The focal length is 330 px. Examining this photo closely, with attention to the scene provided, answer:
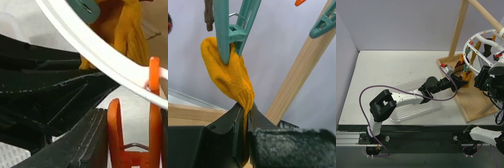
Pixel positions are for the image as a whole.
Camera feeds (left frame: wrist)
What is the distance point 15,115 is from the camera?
242 millimetres

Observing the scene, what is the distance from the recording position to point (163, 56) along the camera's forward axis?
0.556 meters

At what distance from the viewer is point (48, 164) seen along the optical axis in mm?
86

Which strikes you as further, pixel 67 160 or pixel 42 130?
pixel 42 130

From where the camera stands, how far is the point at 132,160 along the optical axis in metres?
0.133

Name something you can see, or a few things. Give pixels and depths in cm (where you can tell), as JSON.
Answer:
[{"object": "orange clip", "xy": [135, 160], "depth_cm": 13.3}, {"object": "yellow sock", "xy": [120, 18]}]

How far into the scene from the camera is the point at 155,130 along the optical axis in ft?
0.426

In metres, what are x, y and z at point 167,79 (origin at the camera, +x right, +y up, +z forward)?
(0.032, 0.002, 0.124)

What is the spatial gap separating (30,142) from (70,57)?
7.4 cm

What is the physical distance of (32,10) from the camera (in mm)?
649

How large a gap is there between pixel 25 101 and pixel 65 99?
0.030 m

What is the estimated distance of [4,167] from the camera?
600 mm

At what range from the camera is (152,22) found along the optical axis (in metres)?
0.572

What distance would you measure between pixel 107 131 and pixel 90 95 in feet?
0.426

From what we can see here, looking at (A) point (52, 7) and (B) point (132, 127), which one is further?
(B) point (132, 127)

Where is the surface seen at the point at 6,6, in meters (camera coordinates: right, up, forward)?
(-0.150, 0.153, 0.668)

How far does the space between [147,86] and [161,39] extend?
45.7cm

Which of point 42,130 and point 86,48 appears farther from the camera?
point 42,130
